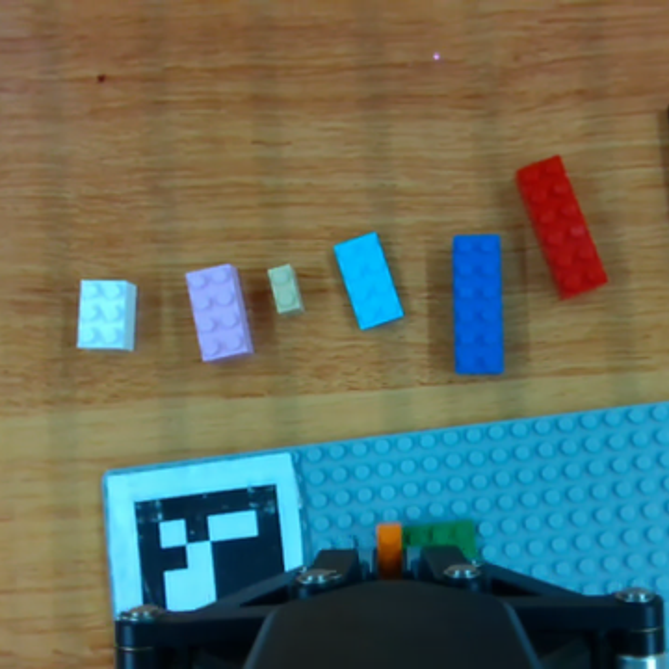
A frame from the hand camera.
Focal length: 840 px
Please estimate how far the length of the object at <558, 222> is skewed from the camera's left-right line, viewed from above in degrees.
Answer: 70
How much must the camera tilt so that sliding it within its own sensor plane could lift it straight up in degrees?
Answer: 80
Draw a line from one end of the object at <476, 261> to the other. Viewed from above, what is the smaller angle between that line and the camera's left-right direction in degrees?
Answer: 89
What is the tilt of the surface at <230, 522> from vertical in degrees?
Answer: 90
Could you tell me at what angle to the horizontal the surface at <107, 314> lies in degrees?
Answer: 4
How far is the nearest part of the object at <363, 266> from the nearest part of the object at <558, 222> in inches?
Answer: 2
